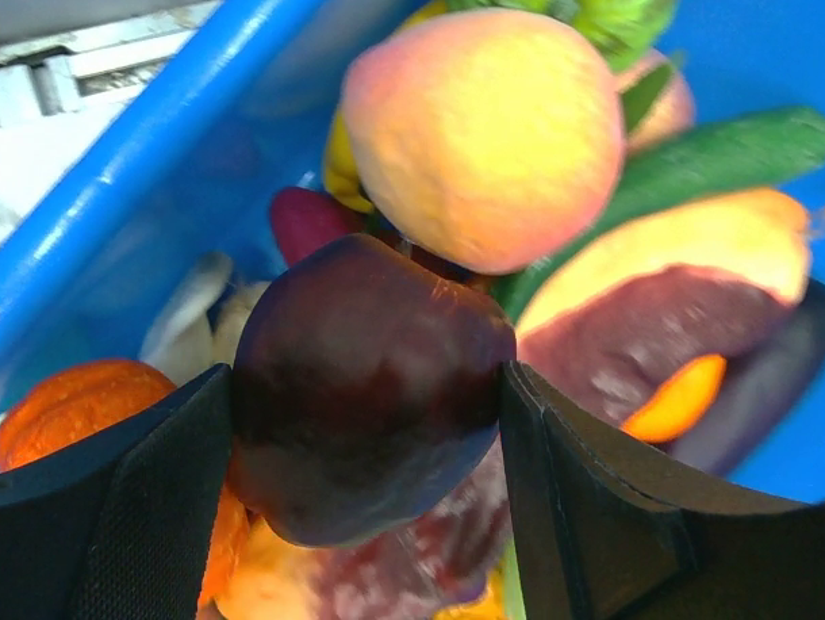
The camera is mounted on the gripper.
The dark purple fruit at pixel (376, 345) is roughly 6 cm across.
